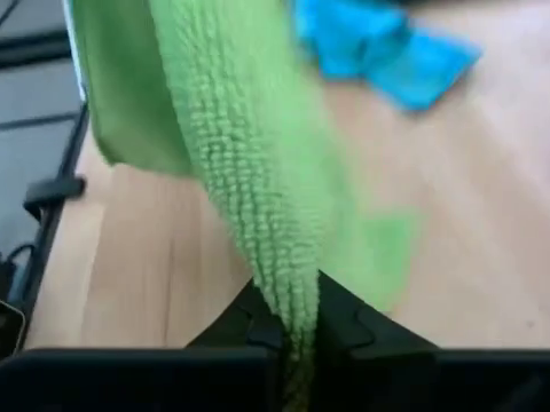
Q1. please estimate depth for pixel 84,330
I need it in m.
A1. around 0.270 meters

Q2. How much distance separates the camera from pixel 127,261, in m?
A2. around 0.306 meters

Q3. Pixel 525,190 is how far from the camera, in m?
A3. around 0.325 meters

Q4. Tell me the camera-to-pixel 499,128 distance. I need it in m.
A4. around 0.372 meters

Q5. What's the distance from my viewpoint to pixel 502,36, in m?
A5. around 0.472 meters

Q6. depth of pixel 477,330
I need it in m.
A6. around 0.257 meters

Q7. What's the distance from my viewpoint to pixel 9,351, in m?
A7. around 0.249 meters

